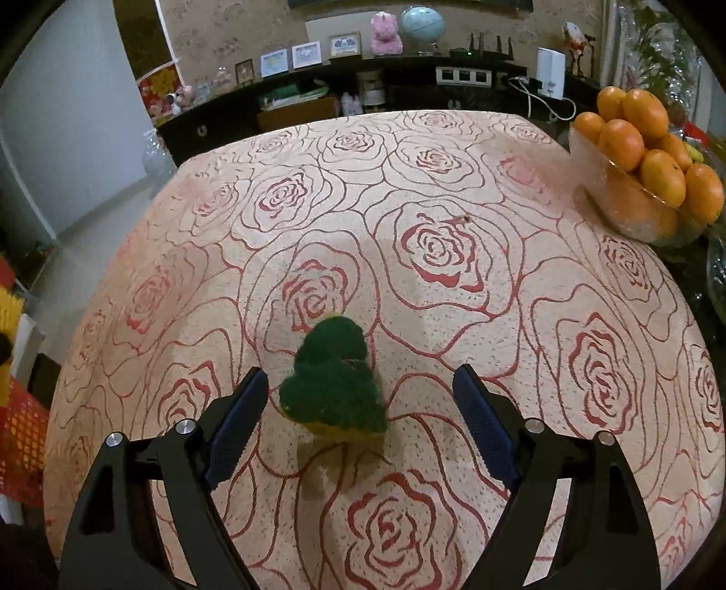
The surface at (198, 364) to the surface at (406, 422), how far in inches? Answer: 5.3
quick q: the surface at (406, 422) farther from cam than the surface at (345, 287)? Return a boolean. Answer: False
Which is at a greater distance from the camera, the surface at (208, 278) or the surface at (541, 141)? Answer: surface at (541, 141)
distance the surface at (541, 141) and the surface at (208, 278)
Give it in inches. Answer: 17.4
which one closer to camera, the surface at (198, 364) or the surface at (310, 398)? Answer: surface at (310, 398)
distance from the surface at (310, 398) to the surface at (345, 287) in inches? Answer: 3.6
